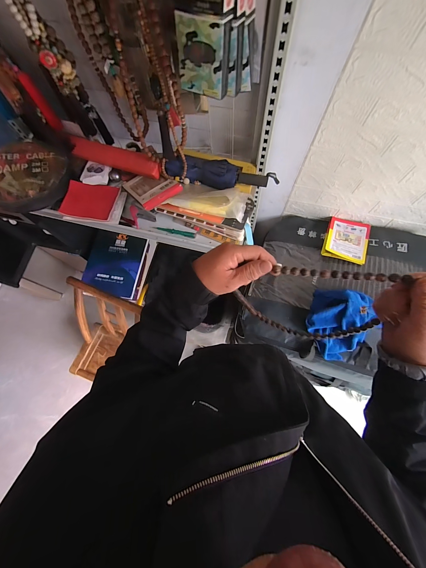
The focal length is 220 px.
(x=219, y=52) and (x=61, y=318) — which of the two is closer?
(x=219, y=52)

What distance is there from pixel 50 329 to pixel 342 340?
1863 millimetres

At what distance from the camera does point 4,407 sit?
1.51m

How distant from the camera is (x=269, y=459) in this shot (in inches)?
7.65

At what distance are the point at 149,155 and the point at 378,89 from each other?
59.0 cm

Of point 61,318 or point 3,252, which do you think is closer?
point 3,252

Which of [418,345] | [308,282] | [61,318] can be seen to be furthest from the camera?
[61,318]

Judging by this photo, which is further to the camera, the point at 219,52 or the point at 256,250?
the point at 219,52

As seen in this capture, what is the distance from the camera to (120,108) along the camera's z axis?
68.7 cm

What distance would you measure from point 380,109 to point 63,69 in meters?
0.79

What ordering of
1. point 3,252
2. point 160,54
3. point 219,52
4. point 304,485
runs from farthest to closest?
point 3,252
point 160,54
point 219,52
point 304,485

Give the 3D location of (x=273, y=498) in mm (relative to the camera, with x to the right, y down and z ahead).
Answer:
(48, 168, 175)

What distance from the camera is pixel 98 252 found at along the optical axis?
4.309 feet

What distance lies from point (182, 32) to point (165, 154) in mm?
292

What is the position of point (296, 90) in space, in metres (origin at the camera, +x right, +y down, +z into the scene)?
(0.212, -0.490, 0.567)

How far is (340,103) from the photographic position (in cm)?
56.2

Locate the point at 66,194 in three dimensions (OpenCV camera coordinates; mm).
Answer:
(-485, -297, 743)

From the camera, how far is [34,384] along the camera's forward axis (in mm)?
1567

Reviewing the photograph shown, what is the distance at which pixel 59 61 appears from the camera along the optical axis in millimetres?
539

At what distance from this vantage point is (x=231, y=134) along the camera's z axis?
670 mm

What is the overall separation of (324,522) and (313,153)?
833 mm

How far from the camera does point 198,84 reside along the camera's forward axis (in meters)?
0.44

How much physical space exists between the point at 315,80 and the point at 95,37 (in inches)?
20.10
